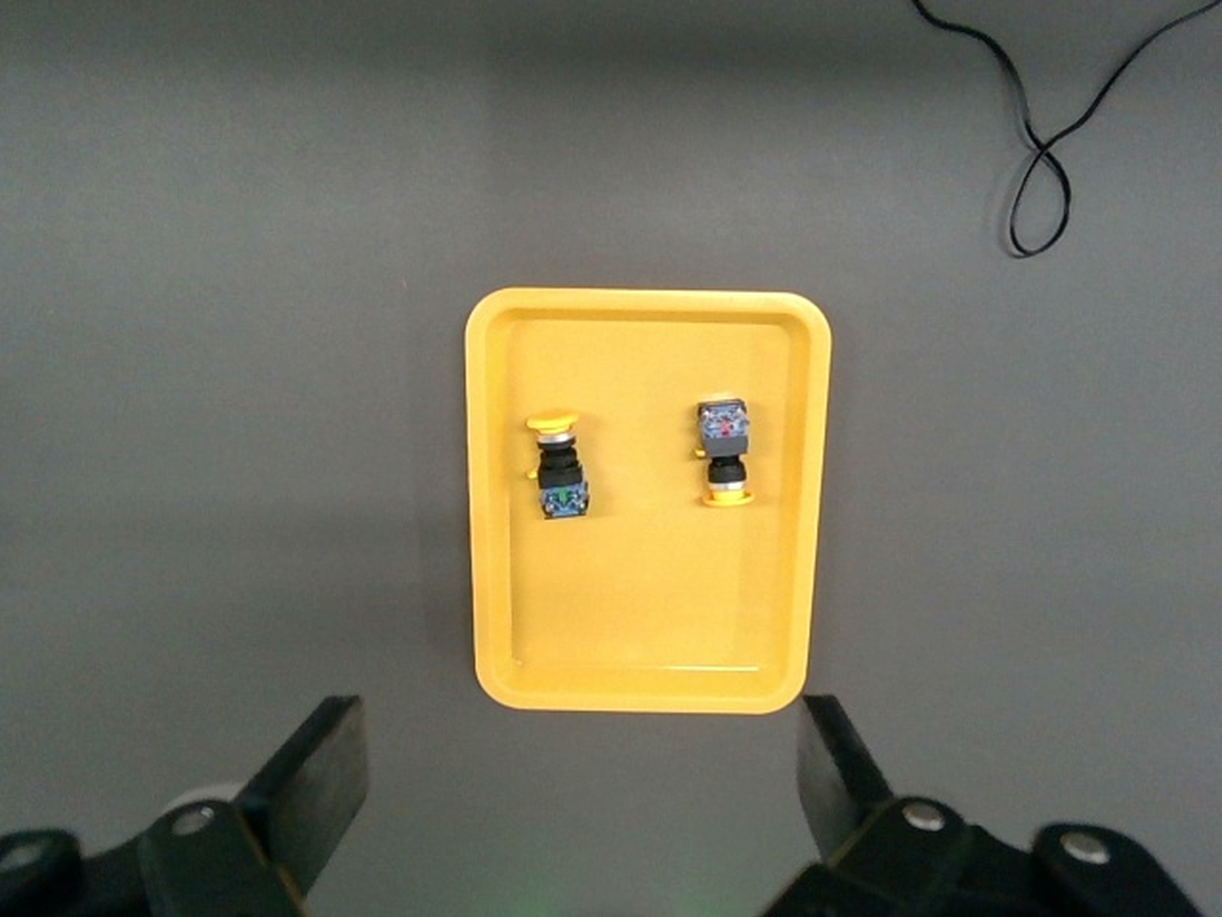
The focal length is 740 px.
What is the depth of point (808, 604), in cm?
57.5
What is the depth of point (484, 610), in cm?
58.7
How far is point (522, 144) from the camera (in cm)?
53.5
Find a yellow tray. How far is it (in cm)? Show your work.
Location: (659, 600)
Edge pixels: (640, 709), (649, 290)
Span in the image = √((649 - 640)² + (709 - 290)²) = 419 px
True span ≈ 33.2 cm
Depth = focal length × true span / span in the image = 740 × 33.2 / 419 = 58.6 cm
